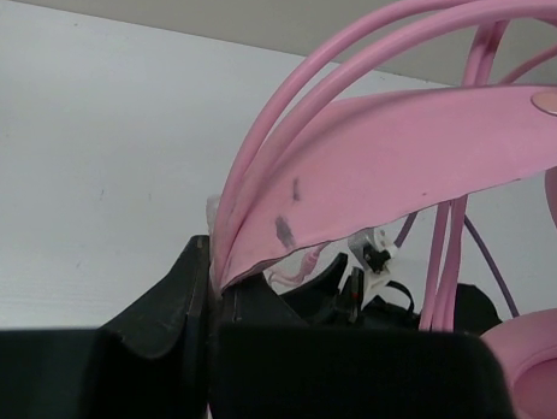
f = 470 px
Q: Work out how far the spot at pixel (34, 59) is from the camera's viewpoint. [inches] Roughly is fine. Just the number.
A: 27
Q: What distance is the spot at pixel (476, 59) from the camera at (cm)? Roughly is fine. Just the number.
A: 15
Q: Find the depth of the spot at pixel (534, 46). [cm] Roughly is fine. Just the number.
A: 85
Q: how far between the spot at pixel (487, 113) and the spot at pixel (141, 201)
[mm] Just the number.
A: 580
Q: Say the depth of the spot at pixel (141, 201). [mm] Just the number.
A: 642
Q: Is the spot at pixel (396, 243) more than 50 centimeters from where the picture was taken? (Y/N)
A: Y
